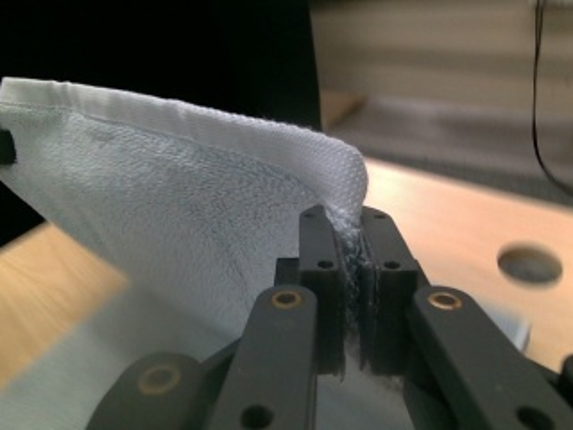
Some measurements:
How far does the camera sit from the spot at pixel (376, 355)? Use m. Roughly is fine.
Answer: ~0.08 m
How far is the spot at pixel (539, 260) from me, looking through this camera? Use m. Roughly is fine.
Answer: ~0.32 m
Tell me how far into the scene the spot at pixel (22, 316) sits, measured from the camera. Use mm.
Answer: ~429 mm
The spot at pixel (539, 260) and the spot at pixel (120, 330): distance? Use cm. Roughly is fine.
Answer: ~38 cm
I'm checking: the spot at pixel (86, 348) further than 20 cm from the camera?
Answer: Yep
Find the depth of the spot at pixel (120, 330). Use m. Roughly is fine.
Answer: ~0.38 m
